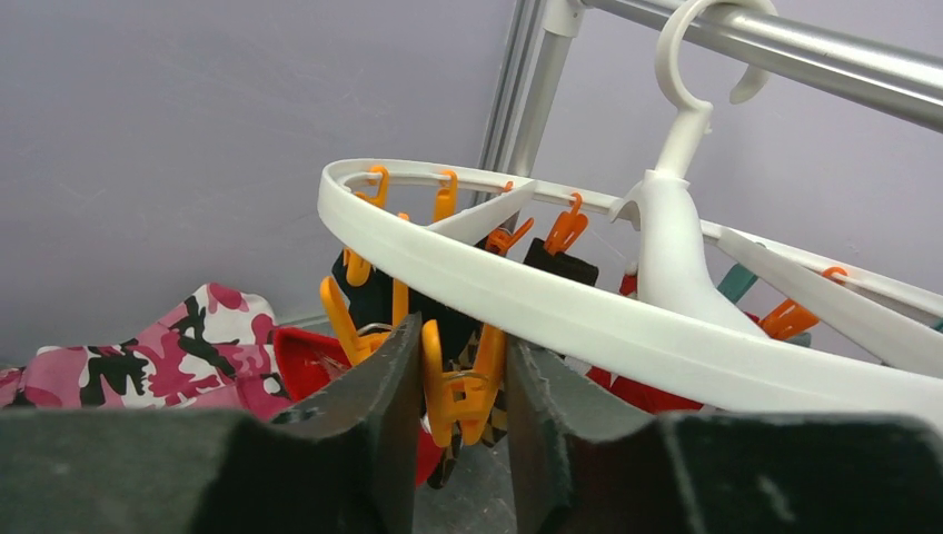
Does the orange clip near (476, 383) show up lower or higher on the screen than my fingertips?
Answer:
lower
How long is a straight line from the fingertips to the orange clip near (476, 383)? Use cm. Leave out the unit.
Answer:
2.0
